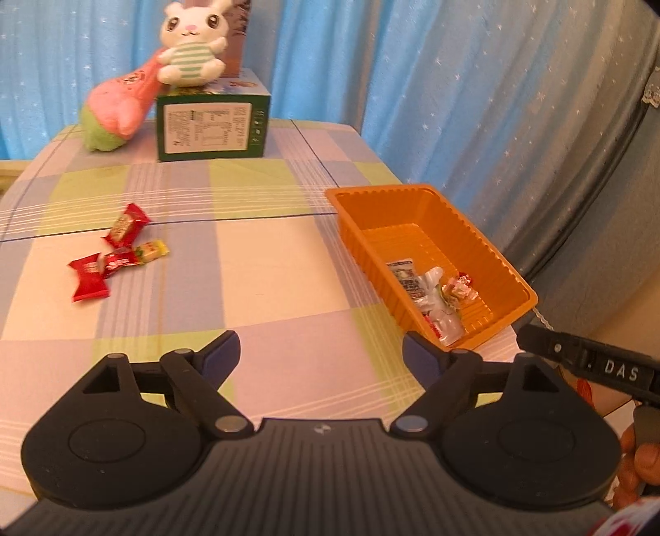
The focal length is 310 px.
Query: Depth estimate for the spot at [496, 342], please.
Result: 37 centimetres
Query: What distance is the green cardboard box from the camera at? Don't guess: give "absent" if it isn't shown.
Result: 48 centimetres
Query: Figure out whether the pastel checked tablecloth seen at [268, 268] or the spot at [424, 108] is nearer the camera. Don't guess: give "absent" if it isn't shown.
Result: the pastel checked tablecloth seen at [268, 268]
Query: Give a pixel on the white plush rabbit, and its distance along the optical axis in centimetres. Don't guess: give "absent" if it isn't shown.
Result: [189, 45], 39 centimetres
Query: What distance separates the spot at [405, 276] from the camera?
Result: 39 centimetres
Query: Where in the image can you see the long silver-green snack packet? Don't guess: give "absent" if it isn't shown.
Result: absent
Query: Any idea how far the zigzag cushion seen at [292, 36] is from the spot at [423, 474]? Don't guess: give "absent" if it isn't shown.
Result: absent
